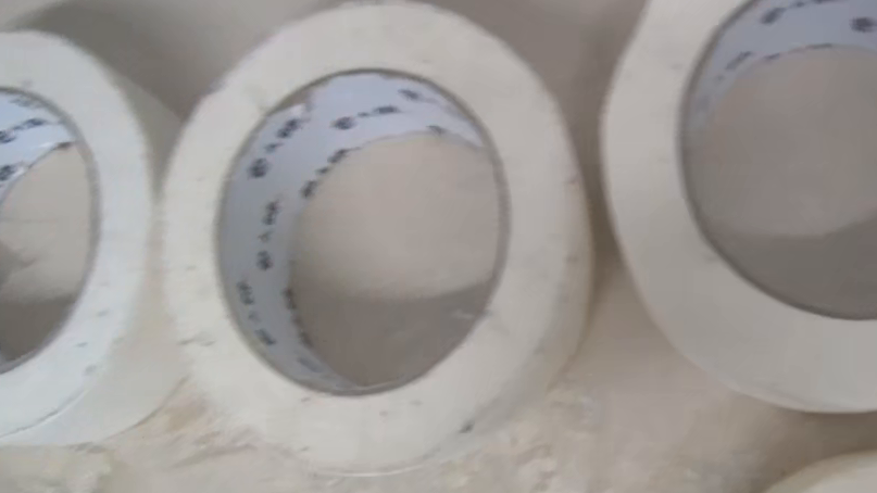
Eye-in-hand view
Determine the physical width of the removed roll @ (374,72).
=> 0.114 m
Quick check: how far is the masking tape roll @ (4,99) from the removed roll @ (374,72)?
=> 0.119 m
